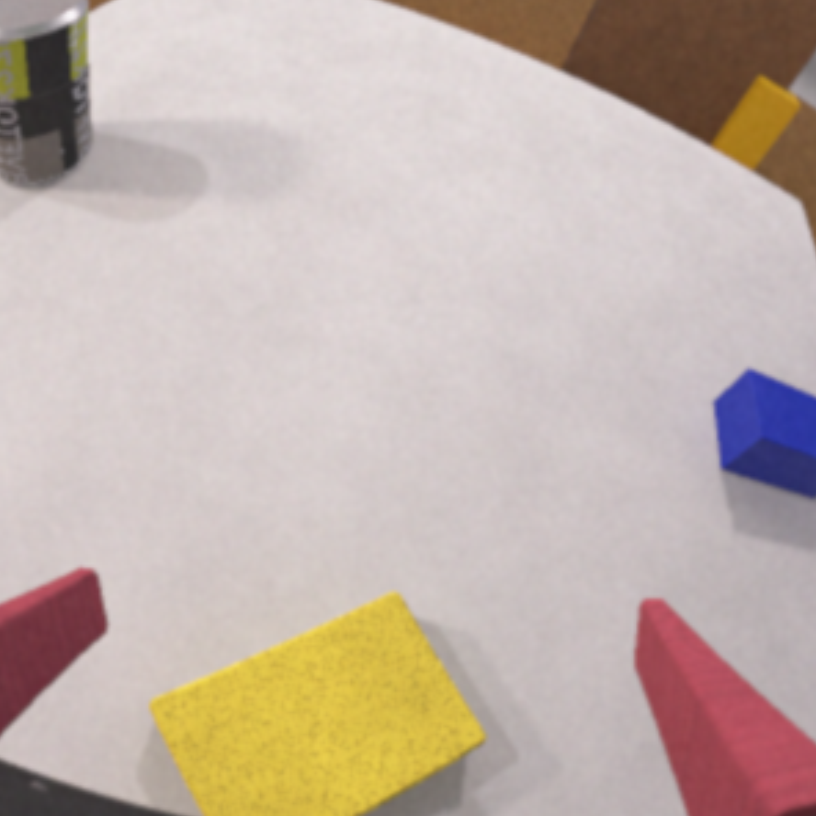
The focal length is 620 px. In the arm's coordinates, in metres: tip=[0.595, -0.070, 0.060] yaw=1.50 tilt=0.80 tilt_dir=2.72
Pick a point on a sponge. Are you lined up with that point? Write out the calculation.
Sponge: pixel (318, 726)
Going straight down, the gripper lands at: (306, 696)
Offset right in the picture ≈ 0.006 m
Offset up in the picture ≈ -0.011 m
Picture right, in the arm's axes = (cos(yaw), sin(yaw)) = (cos(1.50), sin(1.50)) = (0.071, 0.997)
Picture up, in the arm's axes = (-sin(yaw), cos(yaw)) = (-0.997, 0.071)
Move = offset right · picture right + offset up · picture up = 0.006 · (0.071, 0.997) + (-0.011) · (-0.997, 0.071) = (0.011, 0.005) m
New position = tip + move = (0.595, -0.070) + (0.011, 0.005) = (0.606, -0.065) m
Distance to move = √(0.011² + 0.005²) = 0.012 m
Lined up (within 0.02 m)? 0.012 < 0.02, so yes
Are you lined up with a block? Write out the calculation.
Block: pixel (781, 436)
Going straight down, the gripper lands at: (306, 696)
Offset right in the picture ≈ 0.245 m
Offset up in the picture ≈ 0.153 m
Picture right, in the arm's axes = (cos(yaw), sin(yaw)) = (cos(1.50), sin(1.50)) = (0.071, 0.997)
Picture up, in the arm's axes = (-sin(yaw), cos(yaw)) = (-0.997, 0.071)
Move = offset right · picture right + offset up · picture up = 0.245 · (0.071, 0.997) + 0.153 · (-0.997, 0.071) = (-0.135, 0.255) m
New position = tip + move = (0.595, -0.070) + (-0.135, 0.255) = (0.460, 0.185) m
Distance to move = √((-0.135)² + 0.255²) = 0.289 m
Lined up (within 0.02 m)? 0.289 ≥ 0.02, so no
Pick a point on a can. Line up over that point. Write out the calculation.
Can: pixel (34, 81)
Going straight down, the gripper lands at: (306, 696)
Offset right in the picture ≈ -0.221 m
Offset up in the picture ≈ 0.255 m
Picture right, in the arm's axes = (cos(yaw), sin(yaw)) = (cos(1.50), sin(1.50)) = (0.071, 0.997)
Picture up, in the arm's axes = (-sin(yaw), cos(yaw)) = (-0.997, 0.071)
Move = offset right · picture right + offset up · picture up = -0.221 · (0.071, 0.997) + 0.255 · (-0.997, 0.071) = (-0.270, -0.202) m
New position = tip + move = (0.595, -0.070) + (-0.270, -0.202) = (0.325, -0.272) m
Distance to move = √((-0.270)² + (-0.202)²) = 0.337 m
Lined up before moving (within 0.02 m)? 0.337 ≥ 0.02, so no
